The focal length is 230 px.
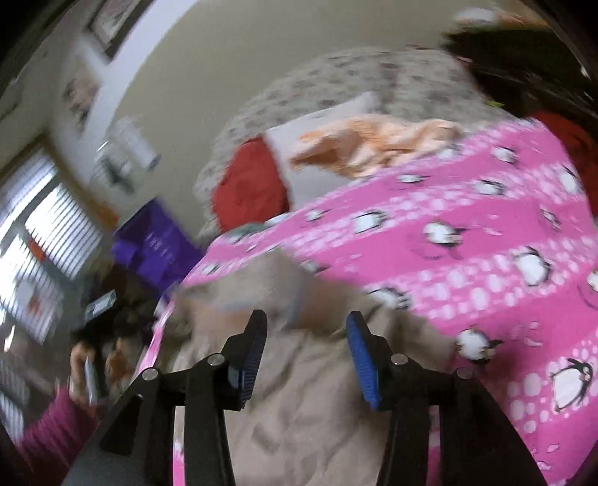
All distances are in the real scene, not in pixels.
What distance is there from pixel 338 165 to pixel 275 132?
0.927 feet

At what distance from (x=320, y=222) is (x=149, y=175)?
1649mm

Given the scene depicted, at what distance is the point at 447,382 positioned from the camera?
0.064m

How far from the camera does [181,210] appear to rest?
156.9cm

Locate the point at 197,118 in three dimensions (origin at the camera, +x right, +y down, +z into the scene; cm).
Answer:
(-59.2, -77.3, 102.0)

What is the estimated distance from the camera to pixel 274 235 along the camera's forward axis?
0.480m

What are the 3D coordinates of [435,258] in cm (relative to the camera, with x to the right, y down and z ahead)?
(14.7, 0.2, 22.6)

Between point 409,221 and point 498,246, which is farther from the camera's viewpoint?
point 409,221

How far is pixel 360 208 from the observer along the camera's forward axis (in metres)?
0.352

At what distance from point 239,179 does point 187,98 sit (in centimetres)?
71.5

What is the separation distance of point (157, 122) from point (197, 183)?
0.611 meters

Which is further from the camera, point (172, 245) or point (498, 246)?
point (172, 245)

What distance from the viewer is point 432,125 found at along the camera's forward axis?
0.388 m

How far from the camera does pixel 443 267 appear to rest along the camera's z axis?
0.216 metres

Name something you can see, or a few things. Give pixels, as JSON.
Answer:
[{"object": "jacket", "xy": [299, 404]}]

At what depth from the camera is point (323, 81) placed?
2.006ft

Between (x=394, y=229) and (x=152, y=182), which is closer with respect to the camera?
(x=394, y=229)

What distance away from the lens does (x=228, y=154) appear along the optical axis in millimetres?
890
